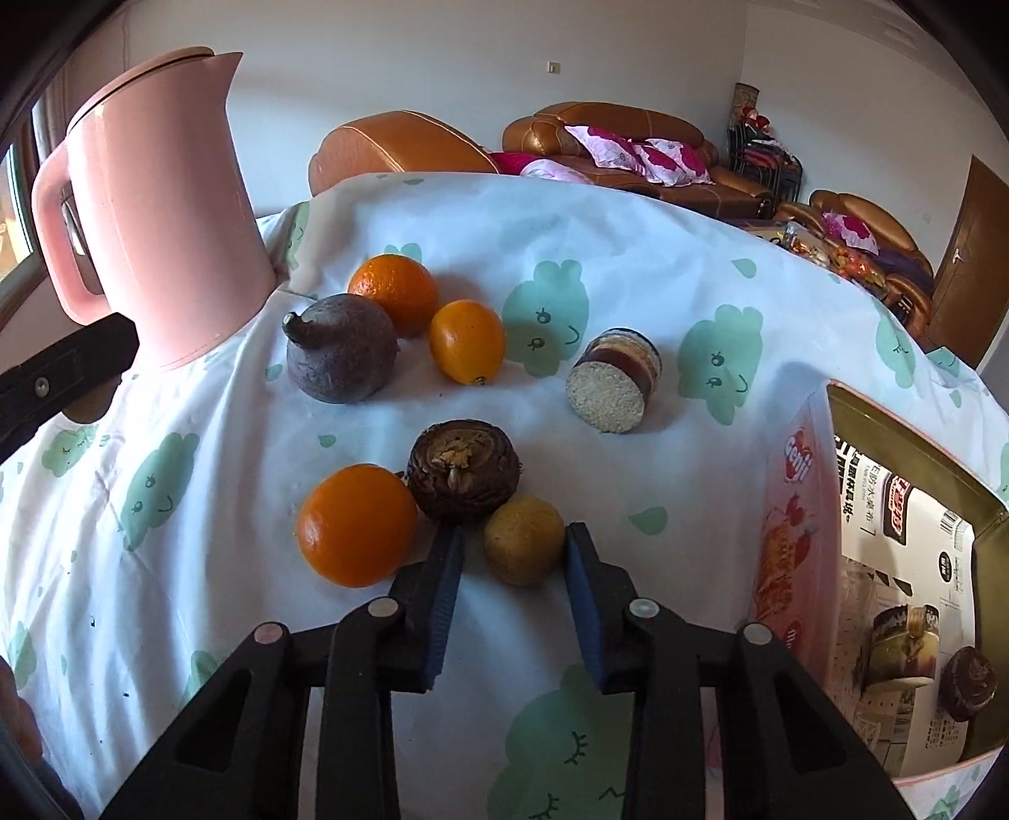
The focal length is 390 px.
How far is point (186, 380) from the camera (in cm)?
18.1
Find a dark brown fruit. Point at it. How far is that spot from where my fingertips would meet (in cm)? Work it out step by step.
Where the fingertips would meet: at (512, 541), depth ≈ 12.9 cm
Dark brown fruit: at (464, 465), depth ≈ 11.7 cm
Ahead = object depth − fingertip depth = 11.7 − 12.9 = -1.2 cm
Right of the fingertips ≈ -1.5 cm
Down from the fingertips ≈ -2.7 cm
Distance = √(ahead² + right² + down²) = √((-1.2)² + (-1.5)² + (-2.7)²) = 3.3 cm
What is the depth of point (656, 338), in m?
0.17
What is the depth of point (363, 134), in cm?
83.1
